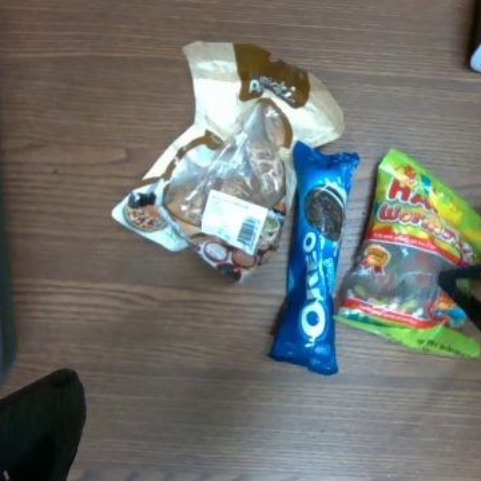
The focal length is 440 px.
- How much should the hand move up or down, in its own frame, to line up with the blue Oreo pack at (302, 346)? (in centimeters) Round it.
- Down: 16 cm.
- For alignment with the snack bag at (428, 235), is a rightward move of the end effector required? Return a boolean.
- True
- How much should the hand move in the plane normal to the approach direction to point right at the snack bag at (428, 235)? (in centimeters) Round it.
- Right: 11 cm; down: 9 cm.
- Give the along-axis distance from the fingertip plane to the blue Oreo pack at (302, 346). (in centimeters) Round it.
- About 21 cm.
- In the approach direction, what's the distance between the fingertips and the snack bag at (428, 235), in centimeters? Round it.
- About 27 cm.
